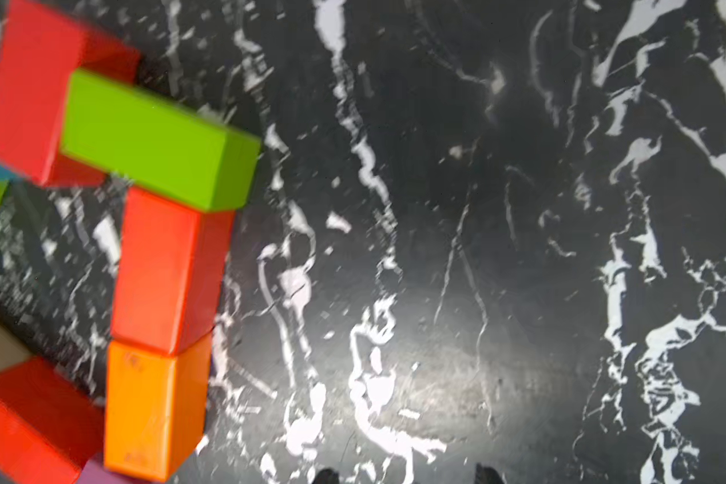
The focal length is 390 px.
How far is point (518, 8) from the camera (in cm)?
15.2
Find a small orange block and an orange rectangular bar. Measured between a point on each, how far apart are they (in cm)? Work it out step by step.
Small orange block: at (156, 392), depth ≈ 16.4 cm
Orange rectangular bar: at (175, 239), depth ≈ 15.0 cm
Difference in the image plane ≈ 6.2 cm
Depth difference = 16.4 - 15.0 = 1.4 cm
Straight-line distance = √(difference in the image plane² + depth difference²) = √(6.2² + 1.4²) = 6.4 cm
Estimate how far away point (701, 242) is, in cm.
16.6
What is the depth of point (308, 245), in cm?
17.7
